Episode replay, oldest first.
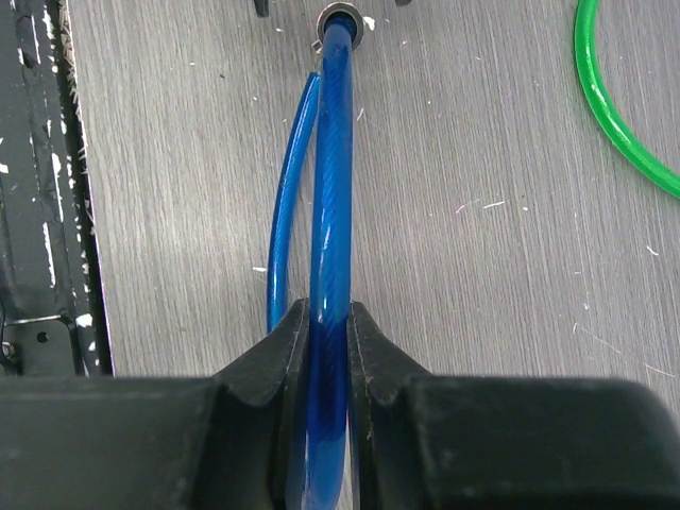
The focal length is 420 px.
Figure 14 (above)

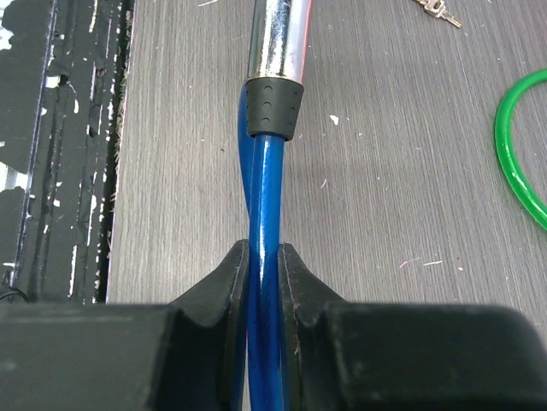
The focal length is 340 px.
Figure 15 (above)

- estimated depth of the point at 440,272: 0.283 metres.
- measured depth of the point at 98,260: 0.263 metres.
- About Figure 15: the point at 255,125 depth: 0.132 metres.
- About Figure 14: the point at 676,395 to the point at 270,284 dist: 0.323 metres.
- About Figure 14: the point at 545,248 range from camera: 0.304 metres.
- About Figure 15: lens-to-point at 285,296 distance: 0.089 metres.
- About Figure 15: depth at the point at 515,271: 0.288 metres.
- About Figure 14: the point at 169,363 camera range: 0.260 metres.
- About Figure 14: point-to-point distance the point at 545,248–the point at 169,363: 0.272 metres.
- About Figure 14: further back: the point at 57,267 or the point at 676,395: The point at 676,395.
